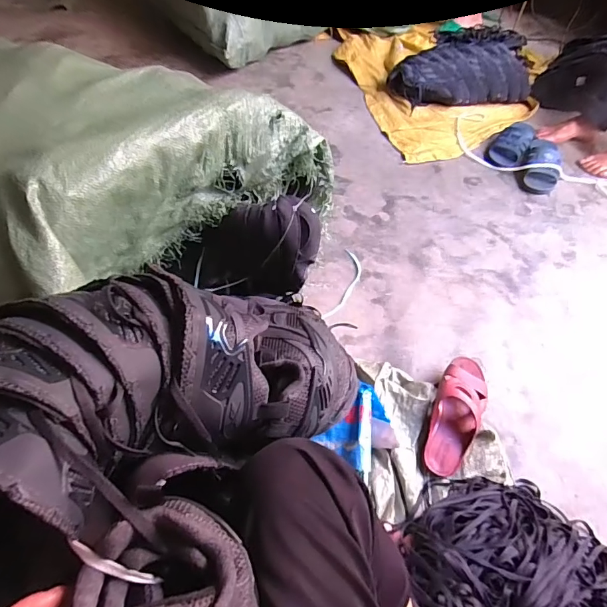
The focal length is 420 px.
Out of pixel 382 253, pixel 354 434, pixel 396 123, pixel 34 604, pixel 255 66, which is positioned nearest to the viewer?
pixel 34 604

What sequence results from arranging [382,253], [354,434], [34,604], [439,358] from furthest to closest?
[382,253] → [439,358] → [354,434] → [34,604]

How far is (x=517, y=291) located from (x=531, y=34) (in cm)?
153.4

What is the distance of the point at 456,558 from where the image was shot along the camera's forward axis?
2.011 ft

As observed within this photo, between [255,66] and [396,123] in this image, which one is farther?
[255,66]

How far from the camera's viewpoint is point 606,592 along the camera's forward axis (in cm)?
64.8

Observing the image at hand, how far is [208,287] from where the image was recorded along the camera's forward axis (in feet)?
2.683

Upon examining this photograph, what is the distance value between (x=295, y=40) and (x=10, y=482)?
1.911m

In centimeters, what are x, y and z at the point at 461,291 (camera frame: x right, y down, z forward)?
(37.8, -2.8, 101.6)

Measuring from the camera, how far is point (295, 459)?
1.153 feet

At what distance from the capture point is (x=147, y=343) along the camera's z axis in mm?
352

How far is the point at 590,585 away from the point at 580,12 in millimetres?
1979

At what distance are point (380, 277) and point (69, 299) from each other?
2.609 ft

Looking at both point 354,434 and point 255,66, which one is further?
point 255,66

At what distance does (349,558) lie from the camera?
1.043ft

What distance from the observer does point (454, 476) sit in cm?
75.1

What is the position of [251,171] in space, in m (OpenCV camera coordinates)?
(-0.101, -0.256, 0.822)

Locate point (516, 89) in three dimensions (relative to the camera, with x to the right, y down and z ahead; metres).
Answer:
(0.744, -0.749, 1.482)

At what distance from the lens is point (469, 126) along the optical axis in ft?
4.688

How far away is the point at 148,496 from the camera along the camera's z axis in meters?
0.279

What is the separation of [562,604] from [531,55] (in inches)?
75.93

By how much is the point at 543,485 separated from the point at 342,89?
1.431 metres

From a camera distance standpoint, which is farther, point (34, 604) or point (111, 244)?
point (111, 244)
